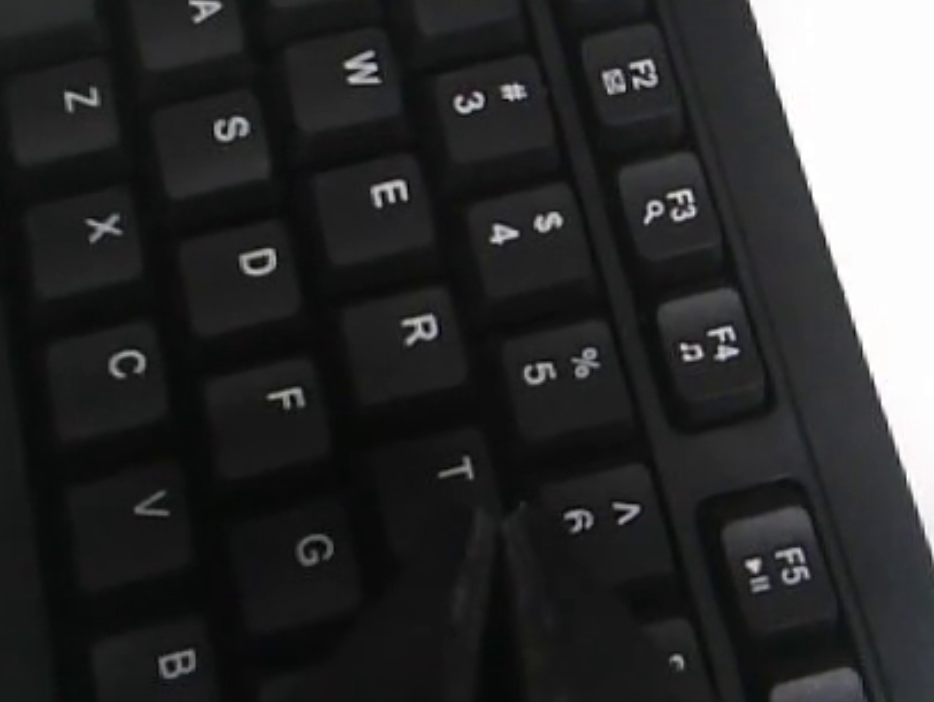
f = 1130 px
The arm's lateral step to align the jaws with the keyboard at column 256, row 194 is 3 cm to the left.
Depth-wise, along the approach, the keyboard lies in front of the fingers by 5 cm.
To point straight at the keyboard, the robot's hand shifts in its camera picture up.
